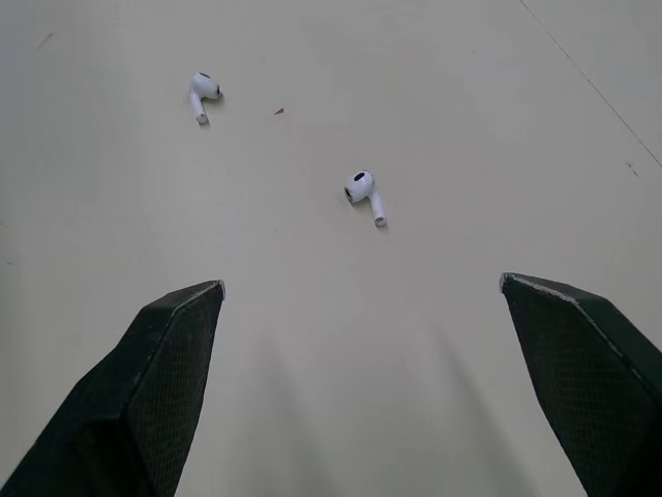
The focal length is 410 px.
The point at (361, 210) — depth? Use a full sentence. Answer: The point at (361, 210) sits 0.209 m from the camera.
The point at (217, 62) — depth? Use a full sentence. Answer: The point at (217, 62) sits 0.248 m from the camera.
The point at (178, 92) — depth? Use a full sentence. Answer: The point at (178, 92) sits 0.234 m from the camera.
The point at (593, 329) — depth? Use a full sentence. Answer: The point at (593, 329) sits 0.068 m from the camera.
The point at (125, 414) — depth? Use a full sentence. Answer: The point at (125, 414) sits 0.057 m from the camera.
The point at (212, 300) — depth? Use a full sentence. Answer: The point at (212, 300) sits 0.096 m from the camera.
